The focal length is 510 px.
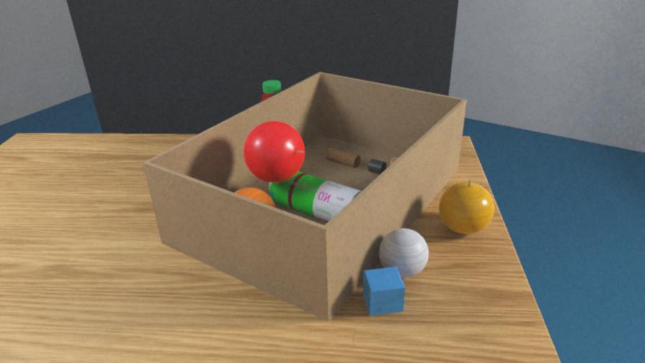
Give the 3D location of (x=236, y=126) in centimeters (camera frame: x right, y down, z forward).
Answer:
(-12.2, -7.8, 72.1)

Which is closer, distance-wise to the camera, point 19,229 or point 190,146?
point 190,146

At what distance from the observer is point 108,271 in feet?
2.029

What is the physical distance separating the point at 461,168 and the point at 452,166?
4.4cm

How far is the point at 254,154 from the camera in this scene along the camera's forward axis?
0.642m

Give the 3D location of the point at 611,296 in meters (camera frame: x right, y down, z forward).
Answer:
(1.030, 0.409, 1.809)

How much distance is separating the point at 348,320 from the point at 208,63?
2.785 feet

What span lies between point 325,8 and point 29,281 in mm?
804

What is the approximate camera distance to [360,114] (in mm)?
860

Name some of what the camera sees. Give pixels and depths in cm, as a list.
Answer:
- block (383,291): 52.7 cm
- cylinder (343,158): 81.6 cm
- can (312,195): 66.9 cm
- ball (404,252): 56.1 cm

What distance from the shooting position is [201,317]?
548mm

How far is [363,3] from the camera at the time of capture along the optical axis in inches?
43.84

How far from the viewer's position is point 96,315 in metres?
0.555

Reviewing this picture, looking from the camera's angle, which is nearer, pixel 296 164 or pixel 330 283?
pixel 330 283

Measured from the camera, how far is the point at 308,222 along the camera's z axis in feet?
1.600

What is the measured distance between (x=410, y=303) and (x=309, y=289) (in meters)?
0.115

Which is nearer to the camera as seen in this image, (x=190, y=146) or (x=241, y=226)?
(x=241, y=226)

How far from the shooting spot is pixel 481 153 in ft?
9.107
